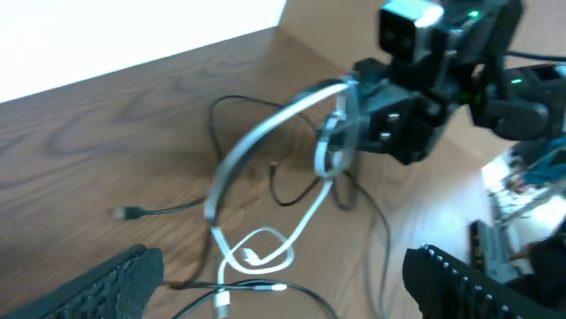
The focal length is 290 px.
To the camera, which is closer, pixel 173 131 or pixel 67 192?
pixel 67 192

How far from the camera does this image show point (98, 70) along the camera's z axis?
1.590 ft

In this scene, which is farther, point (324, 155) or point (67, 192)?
point (67, 192)

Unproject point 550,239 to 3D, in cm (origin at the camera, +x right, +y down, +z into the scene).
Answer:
(38.0, 11.4, 40.7)

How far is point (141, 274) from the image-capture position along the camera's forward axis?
89mm

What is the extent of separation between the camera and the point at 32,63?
388mm

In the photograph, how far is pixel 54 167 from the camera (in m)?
0.349

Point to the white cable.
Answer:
[240,148]

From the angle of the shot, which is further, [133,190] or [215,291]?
[133,190]

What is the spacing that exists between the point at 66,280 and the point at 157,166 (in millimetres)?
174

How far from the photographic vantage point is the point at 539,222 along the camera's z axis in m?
2.634

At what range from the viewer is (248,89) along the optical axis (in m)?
0.643

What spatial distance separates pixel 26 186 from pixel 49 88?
0.605 feet

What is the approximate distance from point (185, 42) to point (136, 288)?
65.0cm

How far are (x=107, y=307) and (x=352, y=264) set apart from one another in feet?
1.320

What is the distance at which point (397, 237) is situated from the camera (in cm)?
51.0

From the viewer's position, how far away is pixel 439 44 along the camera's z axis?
220mm

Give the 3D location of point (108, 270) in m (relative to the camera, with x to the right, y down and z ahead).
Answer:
(-0.046, 0.029, 0.074)
